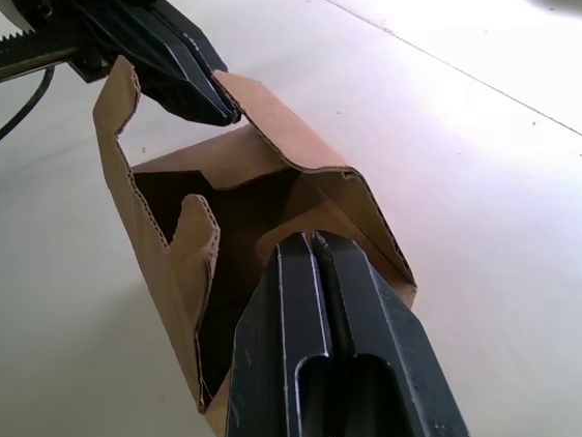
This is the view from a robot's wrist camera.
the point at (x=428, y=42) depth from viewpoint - 12.6 inches
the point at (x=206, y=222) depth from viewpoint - 3.3 inches
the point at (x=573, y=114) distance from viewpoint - 9.7 inches
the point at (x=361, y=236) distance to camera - 4.8 inches
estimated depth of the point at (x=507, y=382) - 5.7 inches
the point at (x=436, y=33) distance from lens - 12.9 inches
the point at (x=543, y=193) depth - 8.1 inches
